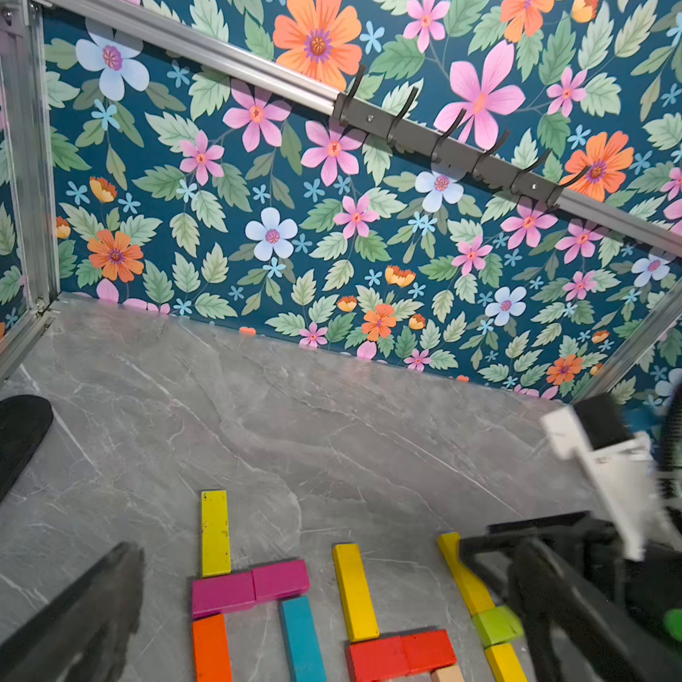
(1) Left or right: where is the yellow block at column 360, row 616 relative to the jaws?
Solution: Pretty sure it's right.
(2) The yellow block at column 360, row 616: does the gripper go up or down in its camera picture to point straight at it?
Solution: Looks like down.
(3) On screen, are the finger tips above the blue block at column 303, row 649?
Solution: Yes.
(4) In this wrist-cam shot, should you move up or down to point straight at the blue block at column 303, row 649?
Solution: Down, in the camera frame.
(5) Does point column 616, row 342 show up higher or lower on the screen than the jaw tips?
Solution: Point column 616, row 342 is higher in the photo.
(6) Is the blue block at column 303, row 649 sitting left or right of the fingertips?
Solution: I'm going with left.
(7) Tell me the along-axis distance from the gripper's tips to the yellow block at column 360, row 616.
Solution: 17.5 cm or so.
